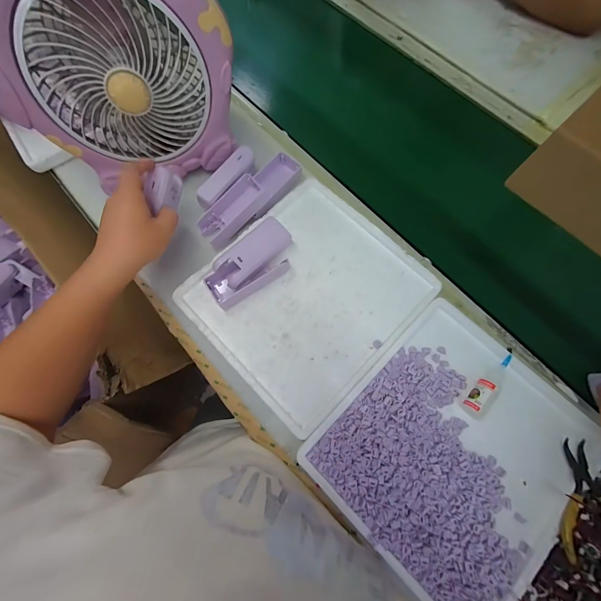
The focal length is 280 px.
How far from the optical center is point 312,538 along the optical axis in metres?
0.216

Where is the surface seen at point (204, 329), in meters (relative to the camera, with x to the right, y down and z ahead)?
(-0.124, 0.038, 0.359)

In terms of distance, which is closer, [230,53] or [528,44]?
[230,53]

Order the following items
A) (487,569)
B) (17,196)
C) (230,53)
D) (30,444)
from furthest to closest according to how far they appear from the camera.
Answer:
(17,196) > (230,53) > (487,569) > (30,444)

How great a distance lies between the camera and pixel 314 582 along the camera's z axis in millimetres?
192

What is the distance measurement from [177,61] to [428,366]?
1.781ft

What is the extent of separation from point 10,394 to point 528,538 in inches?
21.50

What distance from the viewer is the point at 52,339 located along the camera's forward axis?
27.5 cm

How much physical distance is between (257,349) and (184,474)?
15.5 centimetres

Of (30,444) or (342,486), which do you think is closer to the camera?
(30,444)

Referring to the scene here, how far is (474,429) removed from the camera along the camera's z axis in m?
0.326

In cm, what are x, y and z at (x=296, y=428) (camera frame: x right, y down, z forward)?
(-0.4, 15.1, 32.8)

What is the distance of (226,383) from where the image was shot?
363mm

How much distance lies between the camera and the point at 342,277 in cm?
38.6

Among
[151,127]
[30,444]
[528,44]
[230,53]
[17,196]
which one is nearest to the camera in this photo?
[30,444]

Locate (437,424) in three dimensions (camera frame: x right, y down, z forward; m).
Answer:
(0.161, 0.146, 0.326)

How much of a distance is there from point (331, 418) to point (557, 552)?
26.8 centimetres

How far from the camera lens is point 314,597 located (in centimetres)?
18.5

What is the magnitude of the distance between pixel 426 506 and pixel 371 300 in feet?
0.786

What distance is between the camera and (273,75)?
778 millimetres

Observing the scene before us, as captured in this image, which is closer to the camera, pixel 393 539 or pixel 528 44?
pixel 393 539

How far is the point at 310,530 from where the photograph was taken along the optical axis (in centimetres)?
22.2

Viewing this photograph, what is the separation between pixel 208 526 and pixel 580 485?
395mm
